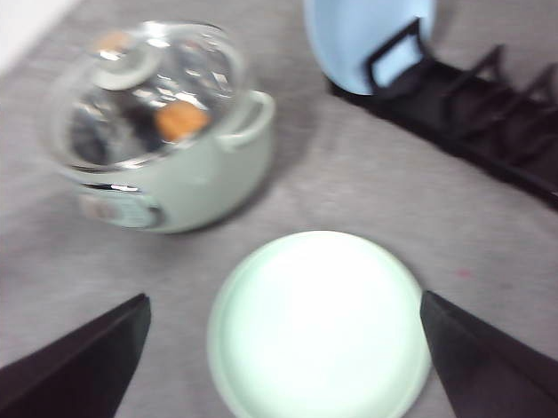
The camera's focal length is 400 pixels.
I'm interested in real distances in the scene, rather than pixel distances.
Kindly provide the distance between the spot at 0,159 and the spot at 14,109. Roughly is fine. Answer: around 132mm
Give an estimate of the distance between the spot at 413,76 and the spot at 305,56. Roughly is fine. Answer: around 190mm
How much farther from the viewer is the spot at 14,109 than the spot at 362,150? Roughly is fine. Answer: around 249mm
